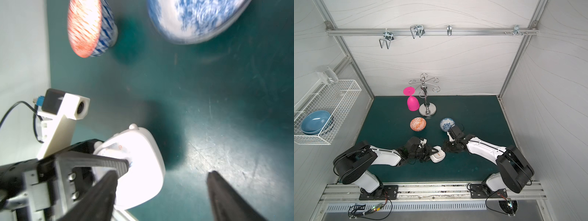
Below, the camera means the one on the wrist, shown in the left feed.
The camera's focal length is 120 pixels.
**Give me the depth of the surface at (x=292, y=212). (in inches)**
Close to 4.6in.

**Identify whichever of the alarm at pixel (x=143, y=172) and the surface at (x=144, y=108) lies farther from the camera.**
The surface at (x=144, y=108) is farther.

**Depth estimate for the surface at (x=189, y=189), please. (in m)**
0.190m from the camera.

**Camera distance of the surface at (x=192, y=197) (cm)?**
Roughly 18.8cm from the viewpoint.

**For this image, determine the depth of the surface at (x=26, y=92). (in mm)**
That's 539mm.

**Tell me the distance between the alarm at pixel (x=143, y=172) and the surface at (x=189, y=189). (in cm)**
Just about 8.8cm.

